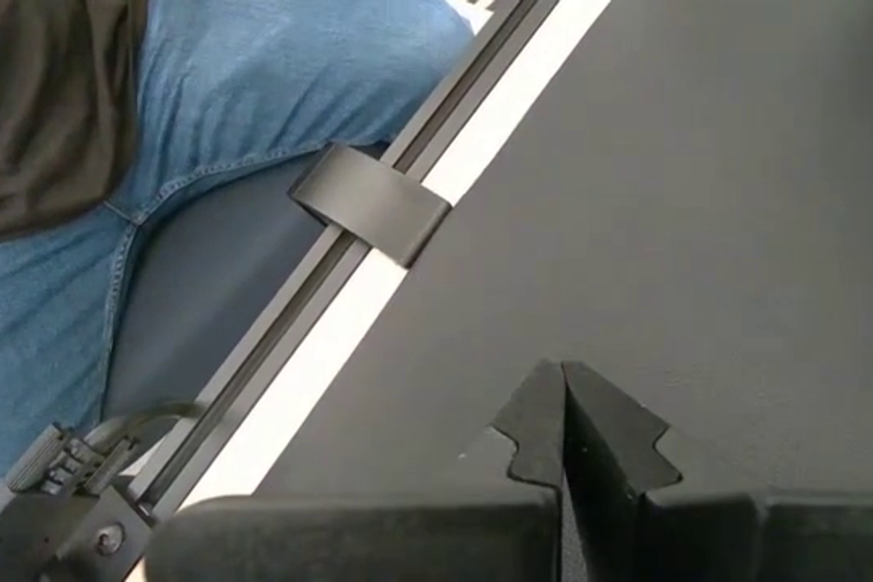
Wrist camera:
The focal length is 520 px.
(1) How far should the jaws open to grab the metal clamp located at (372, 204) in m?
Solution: about 0.025 metres
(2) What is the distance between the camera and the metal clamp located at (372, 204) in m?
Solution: about 0.167 metres
